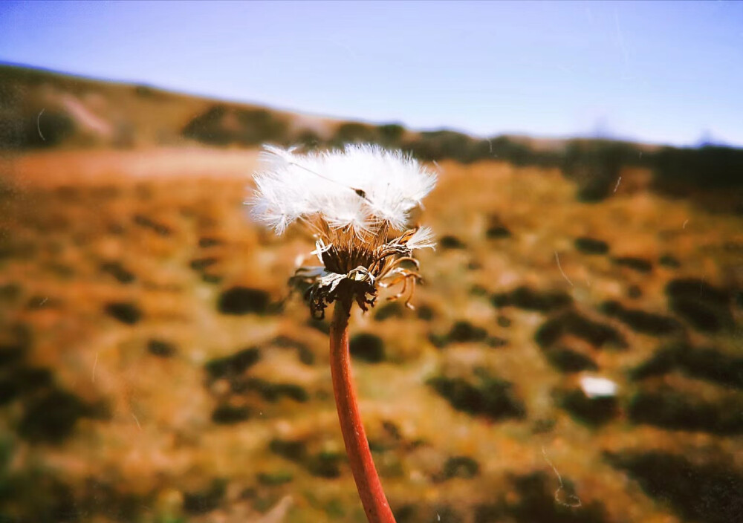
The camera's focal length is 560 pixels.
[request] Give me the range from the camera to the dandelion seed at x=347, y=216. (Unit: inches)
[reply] 4.2 in
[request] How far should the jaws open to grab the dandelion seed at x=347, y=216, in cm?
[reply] 4.0 cm
